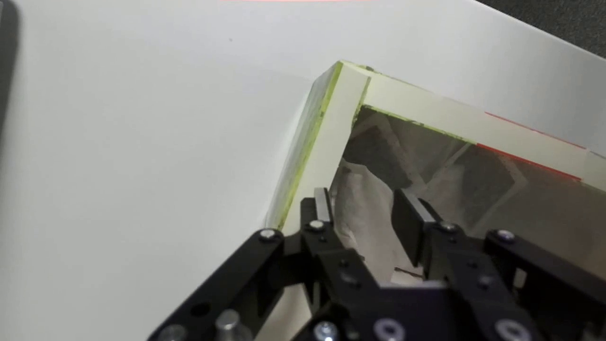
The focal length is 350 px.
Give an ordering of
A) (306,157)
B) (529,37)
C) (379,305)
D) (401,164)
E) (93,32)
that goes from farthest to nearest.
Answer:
(529,37), (93,32), (401,164), (306,157), (379,305)

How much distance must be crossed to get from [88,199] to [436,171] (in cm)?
30.3

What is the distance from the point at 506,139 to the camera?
0.644 ft

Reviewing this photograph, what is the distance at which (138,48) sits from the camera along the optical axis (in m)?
0.29

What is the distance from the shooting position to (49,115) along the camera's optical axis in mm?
300

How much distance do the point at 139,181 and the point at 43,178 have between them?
83 mm

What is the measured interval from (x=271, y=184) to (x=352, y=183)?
0.327ft

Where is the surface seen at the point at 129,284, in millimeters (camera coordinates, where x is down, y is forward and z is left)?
(109, 335, 168)

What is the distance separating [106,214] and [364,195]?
0.781ft

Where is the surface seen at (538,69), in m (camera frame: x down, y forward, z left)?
(-0.095, 0.321, -0.218)

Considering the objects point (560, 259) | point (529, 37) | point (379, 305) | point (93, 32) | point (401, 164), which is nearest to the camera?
point (379, 305)

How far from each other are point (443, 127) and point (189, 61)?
21.8cm

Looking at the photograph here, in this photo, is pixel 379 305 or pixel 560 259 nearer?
pixel 379 305

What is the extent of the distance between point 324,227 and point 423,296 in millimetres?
42

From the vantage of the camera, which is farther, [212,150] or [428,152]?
[212,150]

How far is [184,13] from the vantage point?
0.29 metres

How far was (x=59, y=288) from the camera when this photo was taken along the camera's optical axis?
0.33 metres

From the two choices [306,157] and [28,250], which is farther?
[28,250]

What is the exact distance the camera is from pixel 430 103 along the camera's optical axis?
0.19 m

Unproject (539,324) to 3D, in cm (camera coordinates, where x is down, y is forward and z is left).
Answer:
(4.8, 10.9, -7.5)

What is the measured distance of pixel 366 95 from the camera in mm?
189

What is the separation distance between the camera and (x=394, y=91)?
0.622ft

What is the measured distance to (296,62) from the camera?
0.31 metres
